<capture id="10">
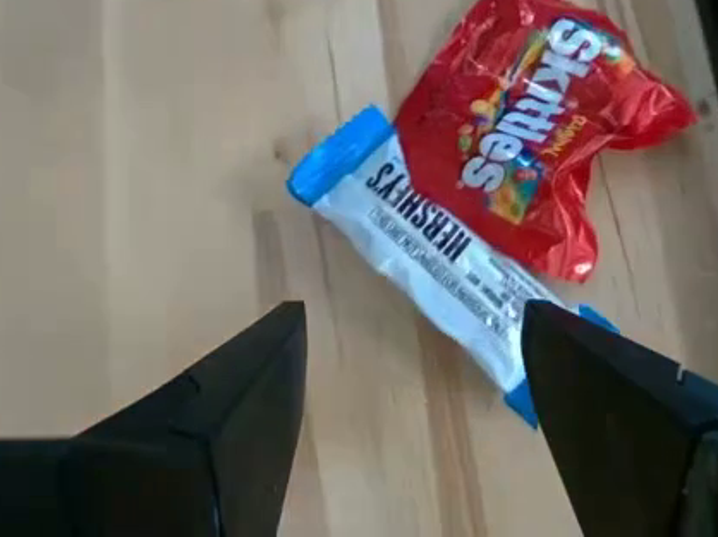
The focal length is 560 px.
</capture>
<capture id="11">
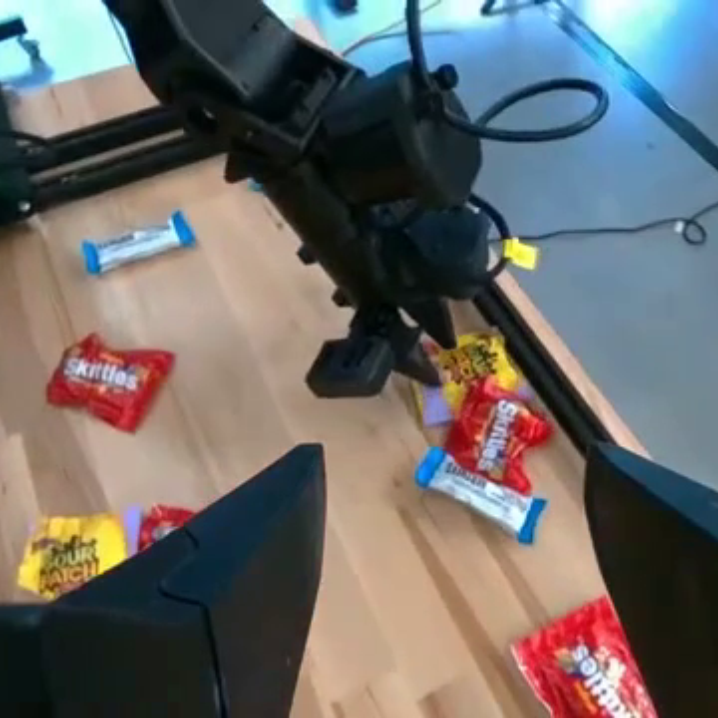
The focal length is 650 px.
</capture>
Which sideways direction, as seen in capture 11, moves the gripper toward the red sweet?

Right.

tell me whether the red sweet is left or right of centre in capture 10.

Right.

